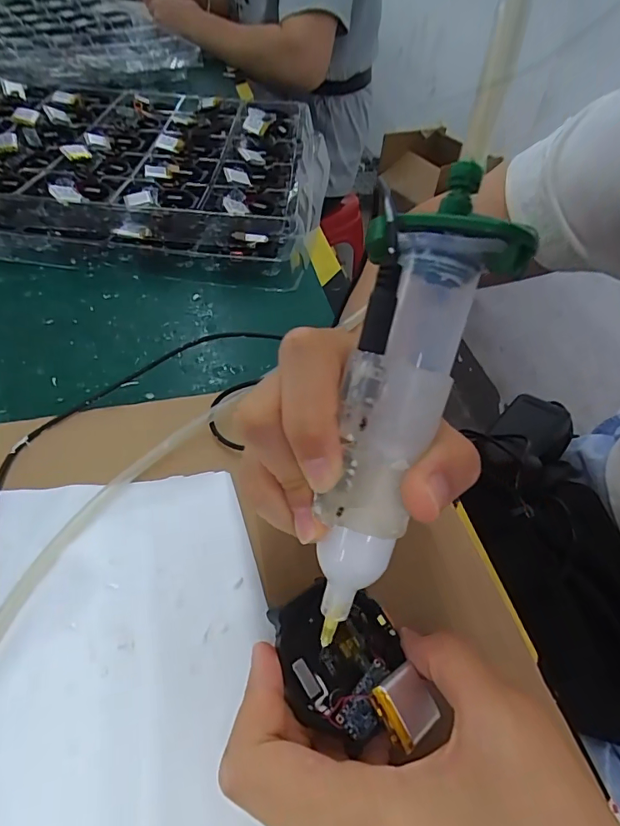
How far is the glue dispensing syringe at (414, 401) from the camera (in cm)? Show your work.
Endpoints: (521, 224), (323, 648)
Physical size ≈ 15.1 cm
Apparent size = √((521 - 323)² + (648 - 224)²) = 468 px
Focal length ≈ 470 px
Depth = focal length × physical size / apparent size = 470 × 15.1 / 468 = 15.2 cm
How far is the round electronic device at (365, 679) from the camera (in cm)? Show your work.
Endpoints: (306, 589), (406, 755)
Physical size ≈ 7.0 cm
Apparent size = √((406 - 306)² + (755 - 589)²) = 194 px
Depth = focal length × physical size / apparent size = 470 × 7.0 / 194 = 17.0 cm
